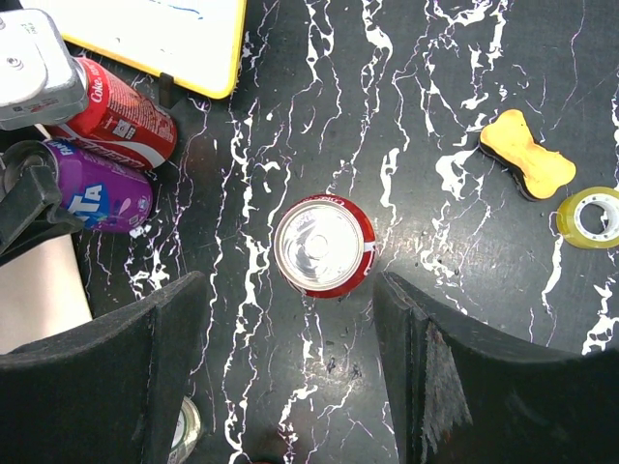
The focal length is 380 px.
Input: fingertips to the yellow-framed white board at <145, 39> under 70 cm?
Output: Yes.
